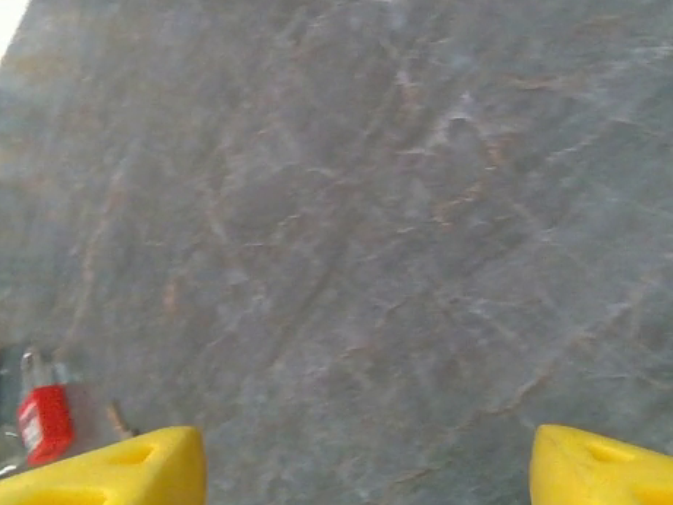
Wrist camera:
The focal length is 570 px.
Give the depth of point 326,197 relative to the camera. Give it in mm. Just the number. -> 255
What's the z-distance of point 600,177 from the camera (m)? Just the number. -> 0.173
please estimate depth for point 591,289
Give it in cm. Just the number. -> 17.5
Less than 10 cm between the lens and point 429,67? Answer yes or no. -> No
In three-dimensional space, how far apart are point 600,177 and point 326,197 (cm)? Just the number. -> 12.0
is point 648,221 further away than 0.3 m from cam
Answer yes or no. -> No
